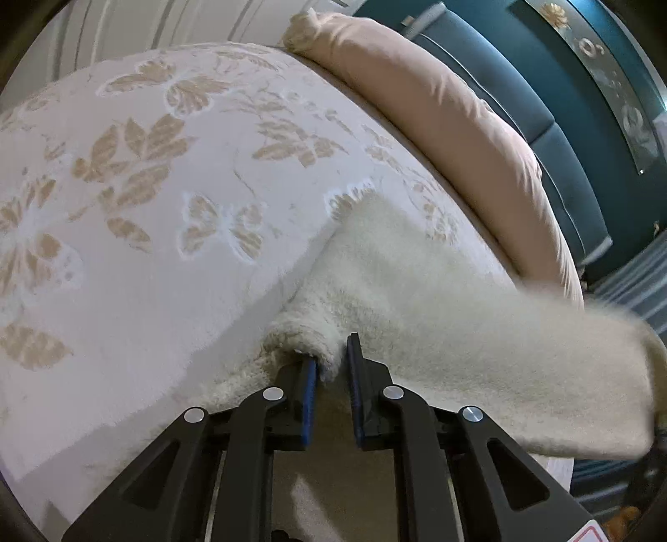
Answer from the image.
the spot at x=193, y=332 camera distance: 11 centimetres
depth at the spot at x=180, y=205: 12 centimetres
camera distance the spot at x=335, y=159 minus the spot at x=342, y=232: 4 centimetres
straight-line distance the spot at x=143, y=264 to the spot at x=180, y=205: 4 centimetres
closer to viewer the spot at x=288, y=499 vs the spot at x=362, y=110: the spot at x=288, y=499
distance camera to the spot at x=143, y=264: 10 centimetres
direct distance the spot at x=193, y=332–the spot at x=342, y=232: 14 centimetres
